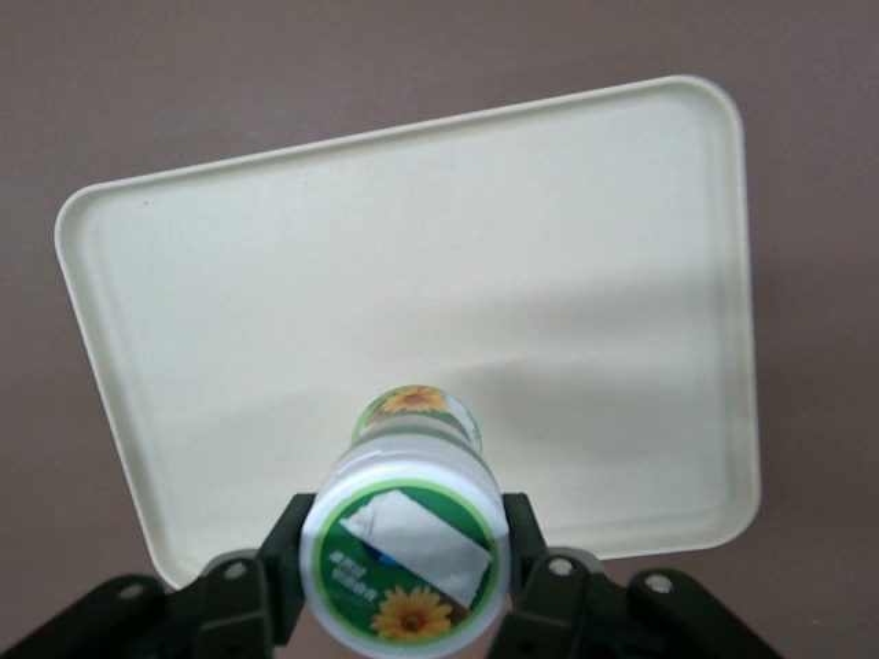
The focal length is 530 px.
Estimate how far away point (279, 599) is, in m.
0.112
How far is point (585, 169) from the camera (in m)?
0.285
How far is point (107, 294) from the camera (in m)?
0.318
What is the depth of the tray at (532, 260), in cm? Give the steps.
Physical size ≈ 38.6 cm
Edge pixels: (108, 418), (749, 300)
Size in the image = √((749 - 108)² + (418 - 300)²) = 652 px
Depth = focal length · physical size / size in the image = 530 · 38.6 / 652 = 31.4 cm
